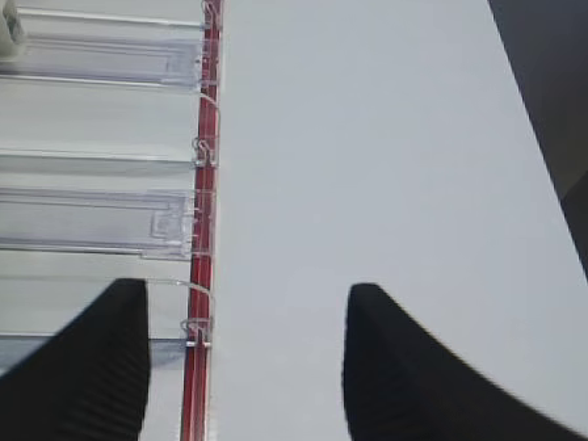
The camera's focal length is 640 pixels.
What's the depth of pixel (406, 263) in this frame? Give it in centimeters.
Approximately 33.5 centimeters.

Which one is closer up, pixel (225, 419) or pixel (431, 437)?
Pixel (431, 437).

What's the distance to pixel (529, 364) from the camera position? Give it in centimeters.
Approximately 31.4 centimeters.

Is pixel (159, 208) less than 20 centimeters away from where the picture was taken? (Y/N)
N.

So how far away from us is pixel (173, 230) in this picture? Give it in centimeters.
Approximately 32.6 centimeters.

Pixel (223, 21) — depth? Give it in centimeters.
Approximately 41.7 centimeters.

Measure the straight-line distance from pixel (173, 230) to pixel (223, 21). Give it in centimeters.
Approximately 16.6 centimeters.

Quick check: how far is pixel (159, 208) from pixel (431, 437)? Give it in centimeters.
Approximately 27.3 centimeters.

